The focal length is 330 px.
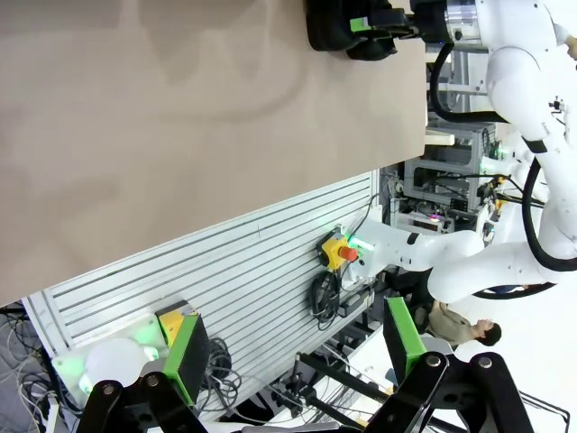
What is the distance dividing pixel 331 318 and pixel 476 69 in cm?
391.3

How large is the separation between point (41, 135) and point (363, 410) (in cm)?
125.2

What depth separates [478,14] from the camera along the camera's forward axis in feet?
1.184

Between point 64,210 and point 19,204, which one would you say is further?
point 64,210

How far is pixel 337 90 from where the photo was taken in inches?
25.10

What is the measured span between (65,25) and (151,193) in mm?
257

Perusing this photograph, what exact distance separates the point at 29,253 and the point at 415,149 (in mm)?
993

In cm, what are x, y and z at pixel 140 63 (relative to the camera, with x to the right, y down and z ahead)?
(-19.3, -20.4, 35.8)

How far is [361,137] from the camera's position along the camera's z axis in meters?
0.735

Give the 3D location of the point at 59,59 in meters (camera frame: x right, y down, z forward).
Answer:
(-0.270, -0.191, 0.282)

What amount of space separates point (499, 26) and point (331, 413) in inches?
40.12

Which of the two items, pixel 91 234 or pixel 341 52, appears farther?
pixel 341 52

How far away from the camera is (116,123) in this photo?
1.183 ft

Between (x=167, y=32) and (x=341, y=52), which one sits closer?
(x=167, y=32)

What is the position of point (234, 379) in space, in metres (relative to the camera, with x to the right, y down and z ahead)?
(-0.151, 0.431, 0.821)

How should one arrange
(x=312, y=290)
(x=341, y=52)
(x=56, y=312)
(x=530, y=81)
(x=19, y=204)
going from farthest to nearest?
(x=312, y=290)
(x=341, y=52)
(x=56, y=312)
(x=530, y=81)
(x=19, y=204)

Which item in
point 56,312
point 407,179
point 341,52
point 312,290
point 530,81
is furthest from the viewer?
point 407,179

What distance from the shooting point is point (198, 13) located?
0.390 metres

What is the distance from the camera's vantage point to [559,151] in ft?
1.138

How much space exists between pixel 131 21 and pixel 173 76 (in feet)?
0.329

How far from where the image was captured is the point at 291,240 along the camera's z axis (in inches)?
33.60

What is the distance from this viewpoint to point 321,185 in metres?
0.670

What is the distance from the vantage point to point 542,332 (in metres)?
2.518
